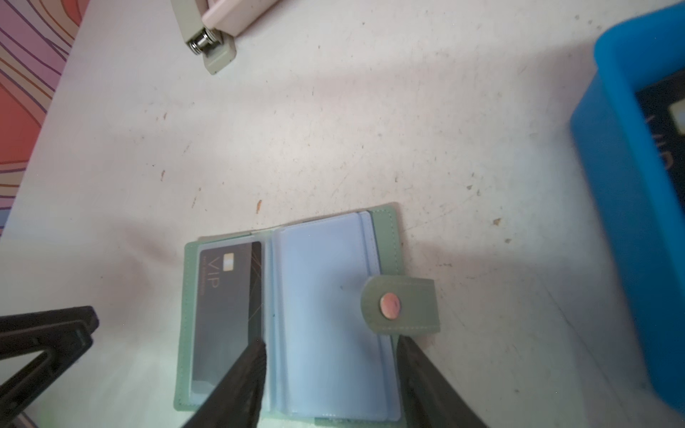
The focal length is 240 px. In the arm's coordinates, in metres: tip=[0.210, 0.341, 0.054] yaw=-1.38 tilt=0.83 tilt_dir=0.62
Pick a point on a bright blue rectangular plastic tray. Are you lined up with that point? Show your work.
Bright blue rectangular plastic tray: at (603, 125)
Where the gripper would land if lowered straight down: (352, 333)
Gap right in the image ≈ 0.103 m
Gap up in the image ≈ 0.074 m
Image right, in the arm's axes = (cos(yaw), sin(yaw)) = (cos(-1.38), sin(-1.38)) = (0.190, -0.982)
Image up, in the arm's axes = (-sin(yaw), cos(yaw)) = (0.982, 0.190)
Move = gap right × image right + gap up × image up = 0.103 × (0.190, -0.982) + 0.074 × (0.982, 0.190) = (0.092, -0.087) m
Target = tip + move = (0.210, 0.341) + (0.092, -0.087) = (0.302, 0.254) m
Distance to move = √(0.092² + (-0.087)²) = 0.127 m
Lined up (within 0.02 m)? 0.127 ≥ 0.02, so no
